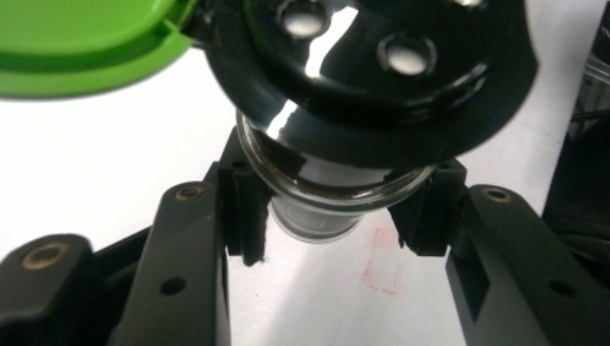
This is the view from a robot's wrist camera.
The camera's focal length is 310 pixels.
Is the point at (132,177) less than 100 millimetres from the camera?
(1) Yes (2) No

2

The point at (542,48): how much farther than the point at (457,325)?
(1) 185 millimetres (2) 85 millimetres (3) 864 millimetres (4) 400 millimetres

2

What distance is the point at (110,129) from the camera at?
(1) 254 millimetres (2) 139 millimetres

1

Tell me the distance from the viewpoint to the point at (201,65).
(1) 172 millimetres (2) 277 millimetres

2

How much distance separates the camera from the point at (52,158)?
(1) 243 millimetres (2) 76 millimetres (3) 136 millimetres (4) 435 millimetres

1

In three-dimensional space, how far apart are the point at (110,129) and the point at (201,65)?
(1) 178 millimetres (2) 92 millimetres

2

